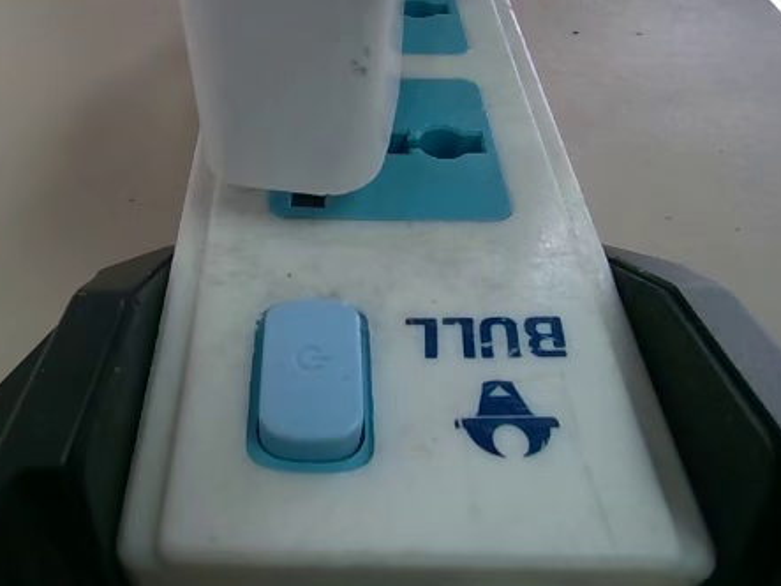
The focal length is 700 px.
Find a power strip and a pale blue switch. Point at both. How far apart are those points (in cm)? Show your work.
Power strip: pixel (520, 484), depth ~ 7.0 cm
Pale blue switch: pixel (314, 369), depth ~ 7.5 cm
Offset across the image ~ 2.3 cm
Depth offset = 7.5 - 7.0 = 0.5 cm
Distance = sqrt(offset across the image**2 + depth offset**2) = sqrt(2.3**2 + 0.5**2) = 2.4 cm
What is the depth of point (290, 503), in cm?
6.8
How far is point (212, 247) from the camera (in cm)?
9.2
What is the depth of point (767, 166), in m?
0.152
